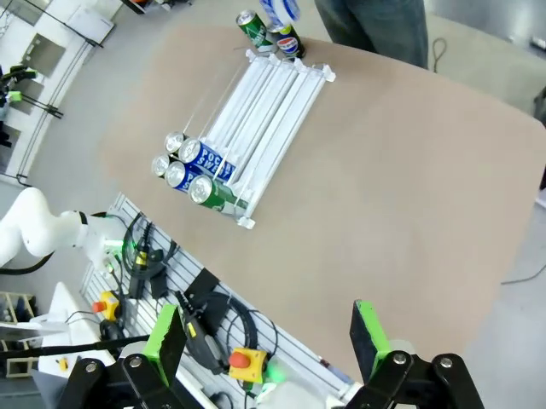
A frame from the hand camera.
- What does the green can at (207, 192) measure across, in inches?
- Roughly 1.8 inches.
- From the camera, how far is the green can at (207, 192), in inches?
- Roughly 20.6 inches.
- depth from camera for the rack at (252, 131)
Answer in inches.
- Roughly 26.6 inches.
